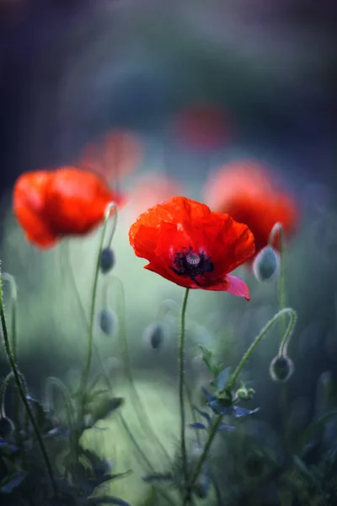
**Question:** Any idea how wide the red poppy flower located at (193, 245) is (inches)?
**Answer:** about 2.3in

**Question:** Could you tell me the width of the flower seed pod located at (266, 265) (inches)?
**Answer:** about 0.6in

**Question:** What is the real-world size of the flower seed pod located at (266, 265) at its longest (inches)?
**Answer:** about 0.8in

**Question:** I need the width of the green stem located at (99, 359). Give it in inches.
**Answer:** about 0.1in

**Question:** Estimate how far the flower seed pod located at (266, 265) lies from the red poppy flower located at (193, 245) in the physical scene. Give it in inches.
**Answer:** about 2.2in

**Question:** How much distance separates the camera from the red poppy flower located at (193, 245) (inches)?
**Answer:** about 19.9in

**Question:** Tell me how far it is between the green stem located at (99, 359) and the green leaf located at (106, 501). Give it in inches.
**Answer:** about 4.3in

